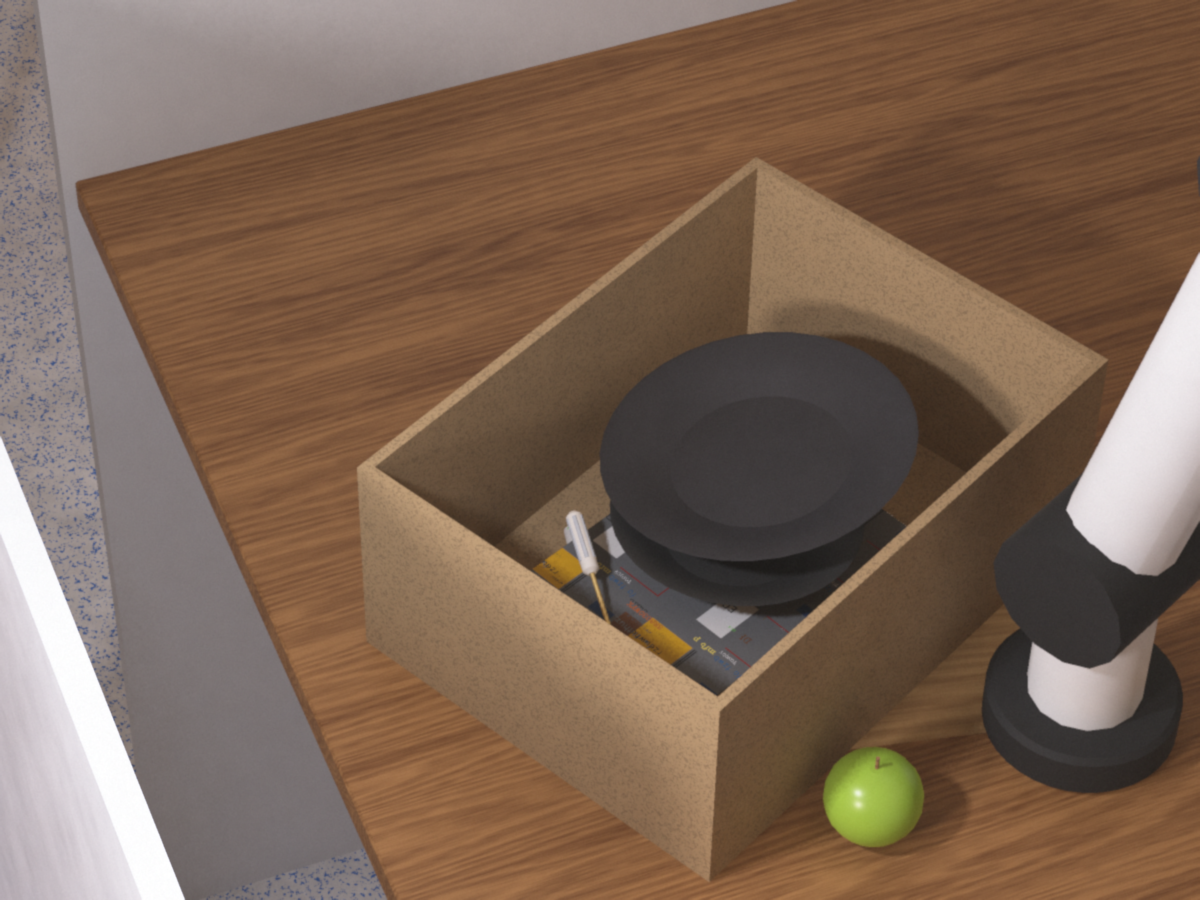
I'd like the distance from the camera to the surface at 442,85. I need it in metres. About 2.71 m
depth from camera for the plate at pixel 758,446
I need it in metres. About 2.30 m
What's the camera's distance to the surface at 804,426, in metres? About 2.31 m
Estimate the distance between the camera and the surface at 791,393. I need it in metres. About 2.33 m
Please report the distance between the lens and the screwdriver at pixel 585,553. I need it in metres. About 2.25 m
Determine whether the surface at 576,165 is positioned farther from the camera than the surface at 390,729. Yep
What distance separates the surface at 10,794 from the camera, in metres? About 2.38 m
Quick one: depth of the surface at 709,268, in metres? About 2.42 m
